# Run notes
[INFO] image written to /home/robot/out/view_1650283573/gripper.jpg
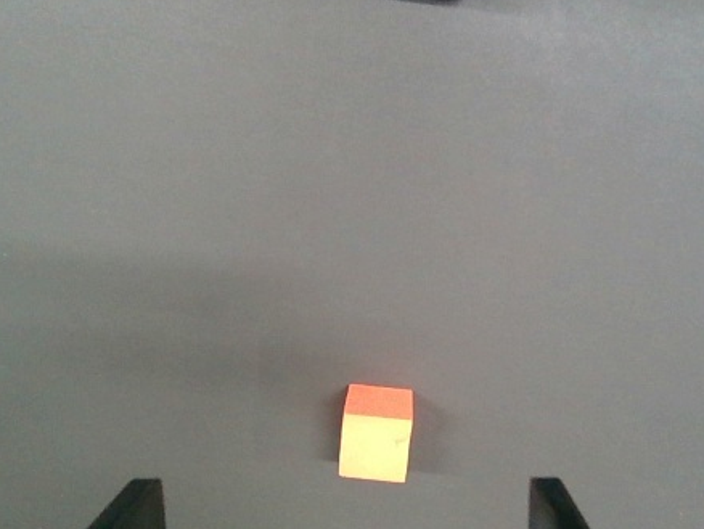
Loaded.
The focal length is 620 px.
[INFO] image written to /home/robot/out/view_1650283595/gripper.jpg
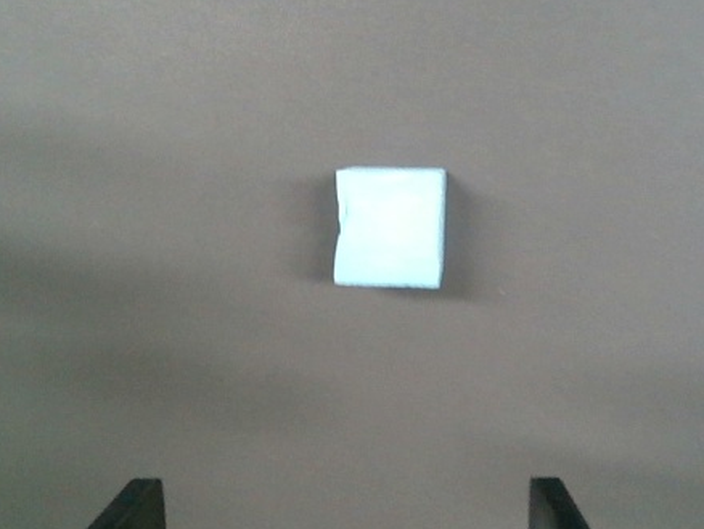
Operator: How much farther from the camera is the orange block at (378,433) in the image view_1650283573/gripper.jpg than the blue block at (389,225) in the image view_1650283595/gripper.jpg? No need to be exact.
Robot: 17 centimeters
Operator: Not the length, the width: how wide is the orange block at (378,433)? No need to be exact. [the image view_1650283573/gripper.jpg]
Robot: 6 centimeters
